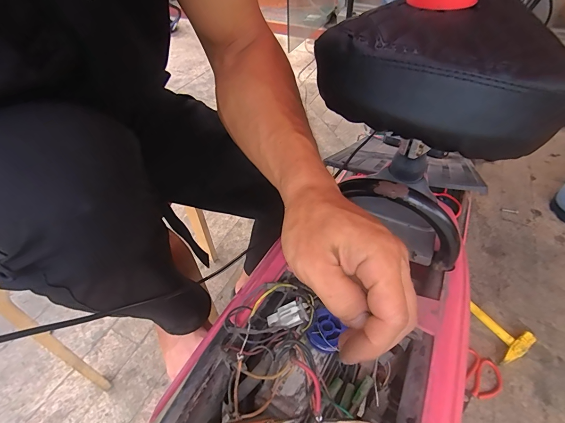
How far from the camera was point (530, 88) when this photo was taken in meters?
0.189

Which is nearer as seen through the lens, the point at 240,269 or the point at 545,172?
the point at 240,269

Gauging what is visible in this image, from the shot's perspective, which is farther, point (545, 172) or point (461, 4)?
point (545, 172)

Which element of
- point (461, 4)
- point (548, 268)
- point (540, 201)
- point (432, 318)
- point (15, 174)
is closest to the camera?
point (15, 174)

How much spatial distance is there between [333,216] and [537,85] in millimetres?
149

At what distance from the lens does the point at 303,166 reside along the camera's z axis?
23.9cm

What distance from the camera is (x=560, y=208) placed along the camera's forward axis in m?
1.044

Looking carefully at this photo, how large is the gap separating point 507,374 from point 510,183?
0.711m

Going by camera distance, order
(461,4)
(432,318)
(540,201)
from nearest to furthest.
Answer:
(461,4), (432,318), (540,201)

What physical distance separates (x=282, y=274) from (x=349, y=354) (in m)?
0.127

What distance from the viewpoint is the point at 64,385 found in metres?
0.747

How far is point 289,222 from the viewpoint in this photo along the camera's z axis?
0.716 feet

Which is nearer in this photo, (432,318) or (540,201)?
(432,318)

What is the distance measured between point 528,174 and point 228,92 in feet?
4.421

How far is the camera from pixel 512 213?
1041 millimetres

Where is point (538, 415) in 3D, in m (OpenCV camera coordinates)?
(0.552, 0.438, 0.688)

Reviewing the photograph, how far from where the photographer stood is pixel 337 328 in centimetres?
29.0

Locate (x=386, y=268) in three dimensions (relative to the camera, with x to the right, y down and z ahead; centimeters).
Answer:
(6.1, 3.3, 18.5)

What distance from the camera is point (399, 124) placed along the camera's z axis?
0.227m

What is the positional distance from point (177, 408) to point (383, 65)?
271 millimetres

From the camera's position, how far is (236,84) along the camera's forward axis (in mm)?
300

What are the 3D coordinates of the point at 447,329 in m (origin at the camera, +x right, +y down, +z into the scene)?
(0.145, 0.103, 0.279)

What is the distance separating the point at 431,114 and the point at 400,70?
1.46 inches
